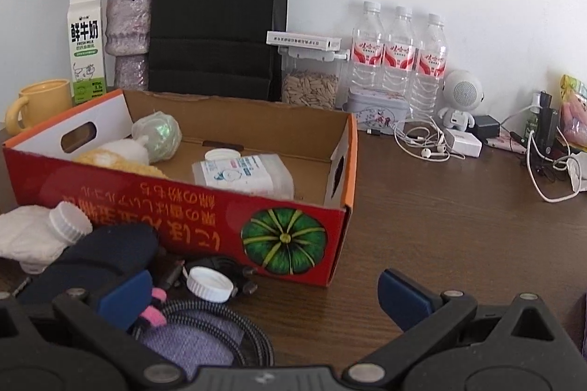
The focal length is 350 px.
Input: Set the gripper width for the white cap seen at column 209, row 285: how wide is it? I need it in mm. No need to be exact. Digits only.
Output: 30
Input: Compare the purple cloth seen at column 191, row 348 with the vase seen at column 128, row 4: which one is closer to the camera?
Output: purple cloth
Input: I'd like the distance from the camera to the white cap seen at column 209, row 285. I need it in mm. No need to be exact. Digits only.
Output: 211
